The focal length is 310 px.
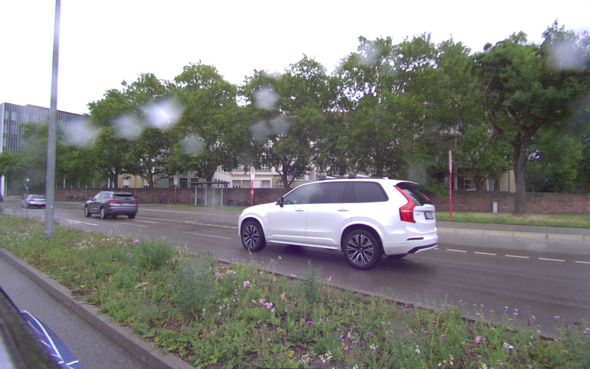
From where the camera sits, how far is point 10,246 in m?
7.28

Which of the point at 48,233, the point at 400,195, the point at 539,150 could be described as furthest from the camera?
the point at 539,150

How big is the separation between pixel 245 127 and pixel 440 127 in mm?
24842

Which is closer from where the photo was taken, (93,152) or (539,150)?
(539,150)

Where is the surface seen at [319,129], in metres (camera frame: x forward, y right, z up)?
(32.11, 3.07, 5.51)

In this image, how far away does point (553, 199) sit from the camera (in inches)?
1322

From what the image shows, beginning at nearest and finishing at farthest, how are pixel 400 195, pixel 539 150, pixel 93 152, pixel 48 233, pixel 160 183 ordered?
pixel 400 195 < pixel 48 233 < pixel 539 150 < pixel 93 152 < pixel 160 183

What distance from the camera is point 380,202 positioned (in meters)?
5.69

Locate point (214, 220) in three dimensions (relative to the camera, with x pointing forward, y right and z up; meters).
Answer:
(19.63, -4.84, -2.34)

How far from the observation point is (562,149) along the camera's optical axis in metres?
29.8

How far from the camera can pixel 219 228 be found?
15.1 m

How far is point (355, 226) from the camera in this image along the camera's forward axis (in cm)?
584

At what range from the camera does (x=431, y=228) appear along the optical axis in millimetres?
4948

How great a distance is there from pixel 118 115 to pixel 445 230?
138 feet

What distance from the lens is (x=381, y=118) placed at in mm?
29646

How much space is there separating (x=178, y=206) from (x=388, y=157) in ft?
86.6

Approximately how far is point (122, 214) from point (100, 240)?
34.8 feet

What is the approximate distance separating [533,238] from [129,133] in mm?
39032

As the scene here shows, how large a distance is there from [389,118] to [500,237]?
25.8 meters

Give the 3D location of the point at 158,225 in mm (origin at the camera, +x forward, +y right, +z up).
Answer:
(16090, -6950, -2130)

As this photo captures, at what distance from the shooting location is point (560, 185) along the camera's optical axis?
5950cm

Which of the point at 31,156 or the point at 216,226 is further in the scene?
the point at 31,156

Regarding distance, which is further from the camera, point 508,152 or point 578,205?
point 578,205
